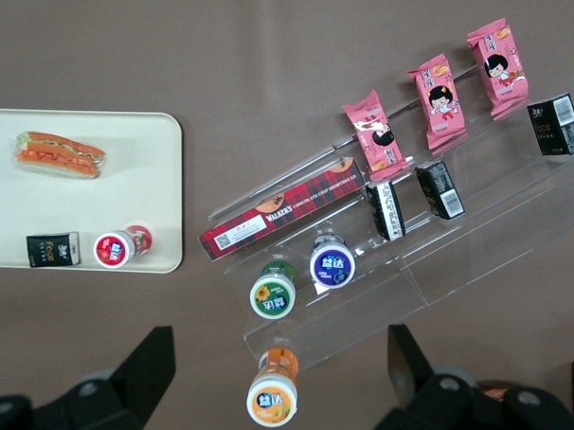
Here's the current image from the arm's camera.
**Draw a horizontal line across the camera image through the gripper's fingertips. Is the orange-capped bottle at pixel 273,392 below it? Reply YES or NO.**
YES

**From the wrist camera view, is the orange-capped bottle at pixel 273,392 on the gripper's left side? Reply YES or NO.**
YES

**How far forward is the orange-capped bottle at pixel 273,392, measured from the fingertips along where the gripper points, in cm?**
21.5

